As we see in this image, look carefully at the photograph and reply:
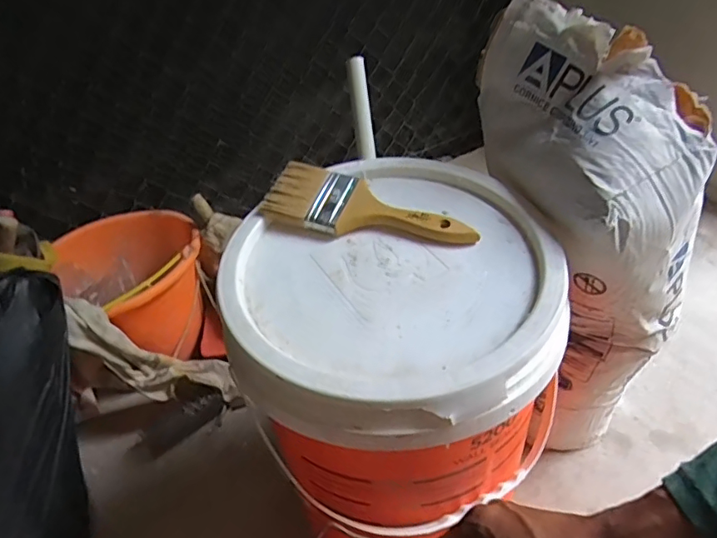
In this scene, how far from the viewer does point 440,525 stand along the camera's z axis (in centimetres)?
47.1

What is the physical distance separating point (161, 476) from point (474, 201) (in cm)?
59.9

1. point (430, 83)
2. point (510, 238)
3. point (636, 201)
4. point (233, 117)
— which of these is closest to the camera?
point (636, 201)

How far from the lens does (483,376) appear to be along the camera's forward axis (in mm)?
377

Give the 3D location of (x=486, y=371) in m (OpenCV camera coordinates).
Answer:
(0.091, 0.073, 0.380)

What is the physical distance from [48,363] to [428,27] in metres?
1.088

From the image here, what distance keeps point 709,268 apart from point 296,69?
37.08 inches

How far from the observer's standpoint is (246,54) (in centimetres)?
110.6

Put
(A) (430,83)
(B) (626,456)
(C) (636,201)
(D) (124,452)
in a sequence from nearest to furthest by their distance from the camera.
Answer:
1. (C) (636,201)
2. (B) (626,456)
3. (D) (124,452)
4. (A) (430,83)

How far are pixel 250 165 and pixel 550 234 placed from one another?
0.912 m

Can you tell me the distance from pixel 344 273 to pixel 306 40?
0.852m

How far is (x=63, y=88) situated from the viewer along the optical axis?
0.989 meters

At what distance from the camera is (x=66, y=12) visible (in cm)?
91.7

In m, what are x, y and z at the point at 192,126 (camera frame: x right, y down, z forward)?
(-0.354, -0.305, 1.138)

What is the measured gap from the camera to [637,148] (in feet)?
1.456

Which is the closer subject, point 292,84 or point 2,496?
point 2,496

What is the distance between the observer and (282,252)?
505 millimetres

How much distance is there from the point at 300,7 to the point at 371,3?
0.177 m

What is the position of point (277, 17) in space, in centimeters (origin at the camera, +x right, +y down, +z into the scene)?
(-16.6, -51.8, 109.5)

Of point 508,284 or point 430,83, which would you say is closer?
point 508,284

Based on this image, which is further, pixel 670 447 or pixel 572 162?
pixel 670 447

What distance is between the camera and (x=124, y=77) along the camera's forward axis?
1.021 meters

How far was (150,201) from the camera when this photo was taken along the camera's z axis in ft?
3.844
